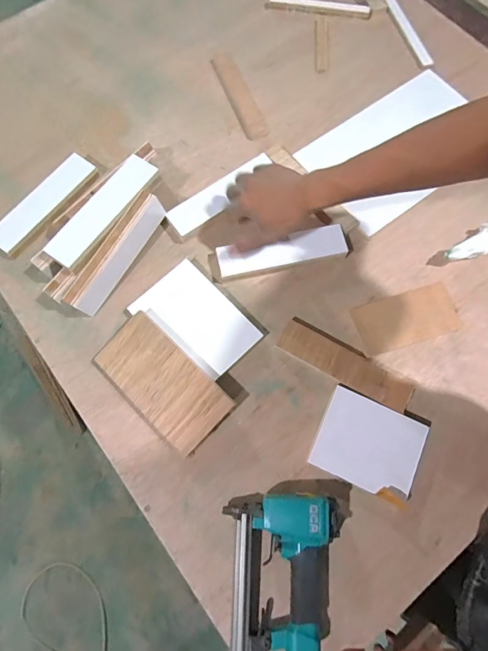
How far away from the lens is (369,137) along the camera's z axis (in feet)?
2.26

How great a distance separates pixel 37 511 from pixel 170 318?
1.11m

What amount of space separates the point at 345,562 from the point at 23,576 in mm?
1231

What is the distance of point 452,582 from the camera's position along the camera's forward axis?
0.51 metres

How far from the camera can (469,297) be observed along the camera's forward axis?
1.972ft

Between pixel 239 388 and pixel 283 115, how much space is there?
1.707 feet

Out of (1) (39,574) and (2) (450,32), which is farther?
(1) (39,574)

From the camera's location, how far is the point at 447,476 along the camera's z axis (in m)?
0.52

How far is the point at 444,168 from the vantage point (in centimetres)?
38.2

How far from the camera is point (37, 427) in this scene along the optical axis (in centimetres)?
142.4

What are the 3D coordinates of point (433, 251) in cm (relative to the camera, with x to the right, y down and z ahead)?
(31.4, -12.4, 63.3)

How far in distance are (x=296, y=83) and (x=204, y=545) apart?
0.81 metres

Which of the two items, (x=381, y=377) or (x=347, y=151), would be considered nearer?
(x=381, y=377)

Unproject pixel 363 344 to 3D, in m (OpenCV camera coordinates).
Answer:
(0.180, 0.028, 0.575)

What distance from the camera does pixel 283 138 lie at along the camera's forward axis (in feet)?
2.30

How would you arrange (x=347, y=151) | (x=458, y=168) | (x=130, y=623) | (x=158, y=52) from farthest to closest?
(x=130, y=623), (x=158, y=52), (x=347, y=151), (x=458, y=168)

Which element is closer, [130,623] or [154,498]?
[154,498]

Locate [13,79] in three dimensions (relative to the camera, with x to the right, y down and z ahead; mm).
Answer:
(-455, -485, 753)

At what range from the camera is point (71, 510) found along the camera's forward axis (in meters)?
1.32

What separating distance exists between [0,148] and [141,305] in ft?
1.39

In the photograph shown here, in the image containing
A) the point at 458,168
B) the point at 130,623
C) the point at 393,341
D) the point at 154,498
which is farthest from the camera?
the point at 130,623

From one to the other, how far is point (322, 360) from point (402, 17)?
30.39 inches

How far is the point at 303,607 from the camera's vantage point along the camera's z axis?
1.497ft
